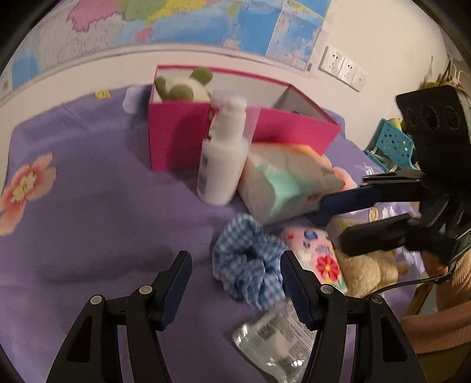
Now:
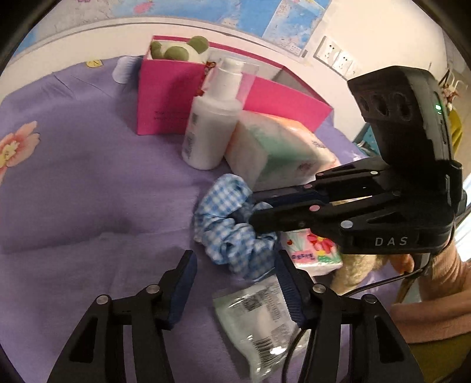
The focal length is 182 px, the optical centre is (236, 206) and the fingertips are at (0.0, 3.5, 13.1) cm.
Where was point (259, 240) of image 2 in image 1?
[268, 274]
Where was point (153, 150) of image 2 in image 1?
[168, 188]
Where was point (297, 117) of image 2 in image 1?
[305, 141]
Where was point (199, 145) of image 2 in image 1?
[211, 184]
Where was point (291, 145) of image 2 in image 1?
[299, 178]
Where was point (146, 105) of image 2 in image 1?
[158, 146]
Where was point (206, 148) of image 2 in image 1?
[219, 187]
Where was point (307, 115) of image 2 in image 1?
[316, 138]
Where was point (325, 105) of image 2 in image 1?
[334, 125]
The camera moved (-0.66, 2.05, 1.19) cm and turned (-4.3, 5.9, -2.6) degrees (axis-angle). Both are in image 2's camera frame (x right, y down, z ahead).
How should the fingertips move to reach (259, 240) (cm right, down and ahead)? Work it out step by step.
Same point in image 1: (268, 274)
Lens distortion: too large to triangulate
Depth by eye: about 12.1 cm
Right of the camera = (x - centre x) * depth / focal length = (259 - 236) * 12.1 / 182 = 1.5 cm
Down from the camera = (y - centre y) * depth / focal length = (240 - 206) * 12.1 / 182 = 2.3 cm
From the fingertips = (right, down, depth) - fingertips = (1.5, 2.3, 12.1) - (0.0, 3.5, 13.1) = (1.5, -1.2, -1.0) cm
Would the fingertips close on that exact spot? maybe
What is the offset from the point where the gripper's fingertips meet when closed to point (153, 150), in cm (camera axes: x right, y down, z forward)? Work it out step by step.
Same point in image 1: (168, 188)
Lens distortion: too large to triangulate
Depth by eye: about 17.2 cm
Right of the camera: about -8.7 cm
Down from the camera: about -5.9 cm
From the fingertips = (right, down, depth) - fingertips = (-8.7, -5.9, 17.2) - (0.0, 3.5, 13.1) = (-8.7, -9.4, 4.1) cm
Would the fingertips close on that exact spot? no
